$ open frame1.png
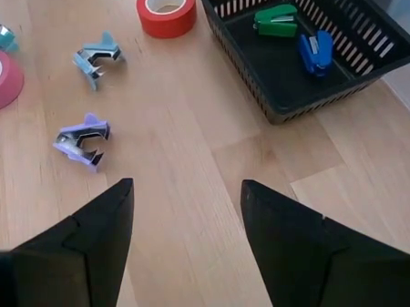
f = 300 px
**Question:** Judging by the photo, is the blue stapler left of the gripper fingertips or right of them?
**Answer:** Right

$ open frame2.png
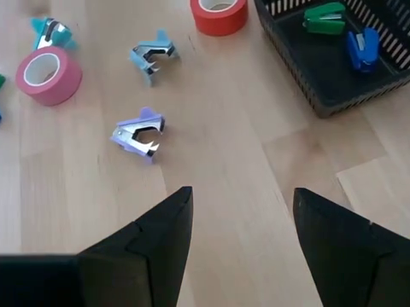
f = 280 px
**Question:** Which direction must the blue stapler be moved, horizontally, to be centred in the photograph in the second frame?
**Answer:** Left

